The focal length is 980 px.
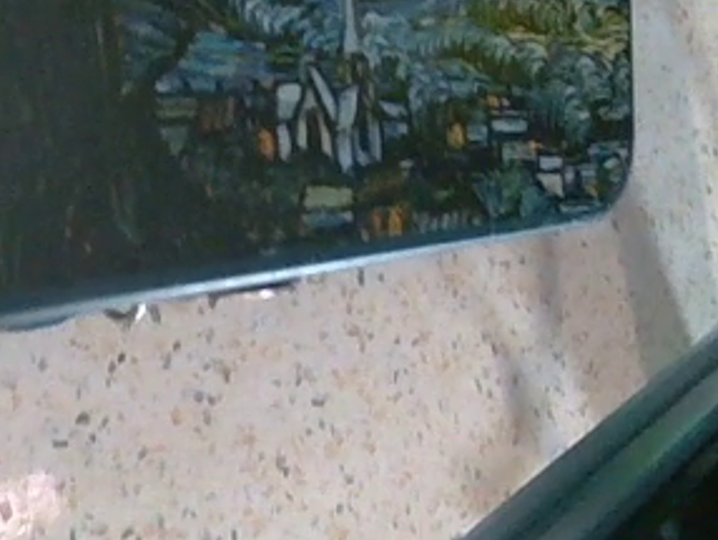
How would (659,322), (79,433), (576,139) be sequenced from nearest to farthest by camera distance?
(576,139), (79,433), (659,322)

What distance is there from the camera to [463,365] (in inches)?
10.63

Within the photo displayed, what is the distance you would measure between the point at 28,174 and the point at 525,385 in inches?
9.16

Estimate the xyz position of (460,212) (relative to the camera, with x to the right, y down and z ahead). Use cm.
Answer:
(1.3, -0.7, 13.0)

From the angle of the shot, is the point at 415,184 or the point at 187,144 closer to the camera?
the point at 187,144

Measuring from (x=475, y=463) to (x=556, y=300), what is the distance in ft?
0.198

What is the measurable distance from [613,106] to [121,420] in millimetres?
102

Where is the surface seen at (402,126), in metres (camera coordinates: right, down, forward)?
(0.005, -0.017, 0.120)

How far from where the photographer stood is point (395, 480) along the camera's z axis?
249 millimetres

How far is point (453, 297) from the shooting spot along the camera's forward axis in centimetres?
26.6

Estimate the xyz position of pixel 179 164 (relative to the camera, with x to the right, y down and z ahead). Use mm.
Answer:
(-17, -10, 92)

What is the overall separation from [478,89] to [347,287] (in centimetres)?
10.5

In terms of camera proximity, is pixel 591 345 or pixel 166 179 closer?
pixel 166 179

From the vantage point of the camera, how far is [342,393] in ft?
0.762

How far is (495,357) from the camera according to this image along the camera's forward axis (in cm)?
28.3

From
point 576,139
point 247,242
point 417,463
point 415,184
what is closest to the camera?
point 247,242

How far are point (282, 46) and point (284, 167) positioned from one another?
13 mm

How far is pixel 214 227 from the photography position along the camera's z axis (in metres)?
0.096

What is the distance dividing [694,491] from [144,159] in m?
0.328

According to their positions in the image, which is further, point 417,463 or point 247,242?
point 417,463

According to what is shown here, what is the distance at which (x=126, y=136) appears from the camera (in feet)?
0.286

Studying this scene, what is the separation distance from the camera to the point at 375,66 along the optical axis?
0.381ft

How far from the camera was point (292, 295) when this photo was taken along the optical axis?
0.217m
